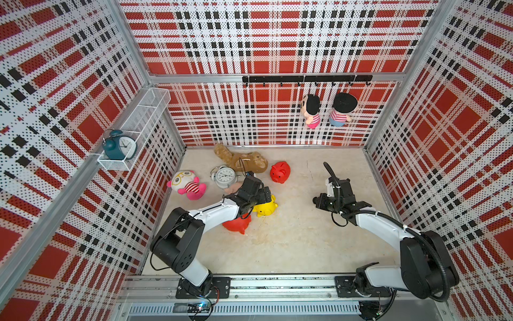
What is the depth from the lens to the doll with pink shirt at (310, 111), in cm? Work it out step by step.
True size ≈ 16.9 cm
Edges: (309, 94), (311, 128)
Size in the image = √((311 - 309)² + (128 - 94)²) = 34 px
Focal length ≈ 200 px
Distance = focal length × true size / size in the image = 200 × 16.9 / 34 = 99.4 cm
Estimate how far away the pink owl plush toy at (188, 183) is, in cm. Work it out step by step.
True size ≈ 13.8 cm
Edges: (182, 194), (195, 172)
Size in the image = √((195 - 182)² + (194 - 172)²) = 26 px
Distance = focal length × true size / size in the image = 200 × 13.8 / 26 = 106.2 cm
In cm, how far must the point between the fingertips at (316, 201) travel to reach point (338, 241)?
19.6
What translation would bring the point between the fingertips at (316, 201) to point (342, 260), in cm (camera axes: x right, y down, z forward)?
8.6, 23.1, -8.8
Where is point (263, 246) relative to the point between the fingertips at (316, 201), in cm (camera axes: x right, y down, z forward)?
-24.5, 18.9, -5.2
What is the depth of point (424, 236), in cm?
46.5
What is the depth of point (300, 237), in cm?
87.7
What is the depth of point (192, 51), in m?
0.840
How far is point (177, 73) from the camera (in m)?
0.911
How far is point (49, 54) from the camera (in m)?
0.515
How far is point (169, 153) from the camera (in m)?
1.139
